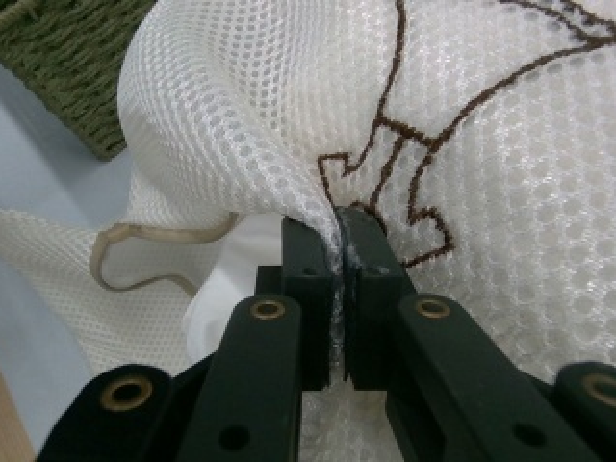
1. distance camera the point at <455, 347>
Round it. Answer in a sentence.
The depth is 6 centimetres.
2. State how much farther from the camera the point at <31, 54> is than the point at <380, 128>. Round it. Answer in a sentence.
Depth difference is 12 centimetres.
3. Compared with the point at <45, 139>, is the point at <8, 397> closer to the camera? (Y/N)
Y
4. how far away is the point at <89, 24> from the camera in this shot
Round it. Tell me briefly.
Maybe 27 centimetres.
